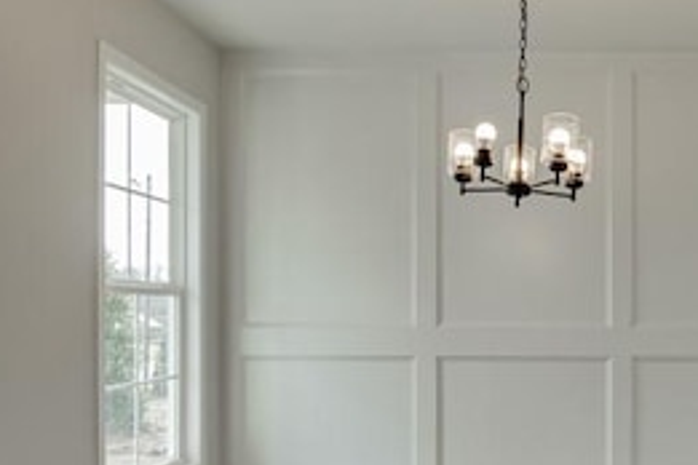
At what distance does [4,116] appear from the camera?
294 centimetres

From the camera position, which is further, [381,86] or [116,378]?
[381,86]

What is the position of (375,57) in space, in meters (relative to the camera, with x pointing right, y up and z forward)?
(0.18, 0.95, 4.57)

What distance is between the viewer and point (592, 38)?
4085 millimetres

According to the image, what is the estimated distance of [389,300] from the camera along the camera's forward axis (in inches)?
175

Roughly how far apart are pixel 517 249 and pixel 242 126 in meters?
1.66

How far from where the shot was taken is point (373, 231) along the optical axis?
14.7ft

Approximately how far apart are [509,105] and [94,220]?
86.4 inches

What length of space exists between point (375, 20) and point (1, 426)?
8.03ft

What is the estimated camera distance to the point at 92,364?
336 centimetres

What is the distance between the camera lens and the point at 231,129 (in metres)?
4.69

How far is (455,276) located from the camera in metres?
4.38

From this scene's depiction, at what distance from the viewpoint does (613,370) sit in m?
4.13

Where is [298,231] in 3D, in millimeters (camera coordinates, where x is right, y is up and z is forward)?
(-246, -7, 4584)

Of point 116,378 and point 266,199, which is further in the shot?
point 266,199

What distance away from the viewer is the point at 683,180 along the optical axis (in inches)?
163

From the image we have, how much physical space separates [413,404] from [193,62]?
2109mm

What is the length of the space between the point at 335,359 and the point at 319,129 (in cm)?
128

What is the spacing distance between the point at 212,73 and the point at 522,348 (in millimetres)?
2239

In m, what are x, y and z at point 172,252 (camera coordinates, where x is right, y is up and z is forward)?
(-0.85, -0.12, 4.33)

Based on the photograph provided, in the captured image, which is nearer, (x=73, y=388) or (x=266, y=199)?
(x=73, y=388)
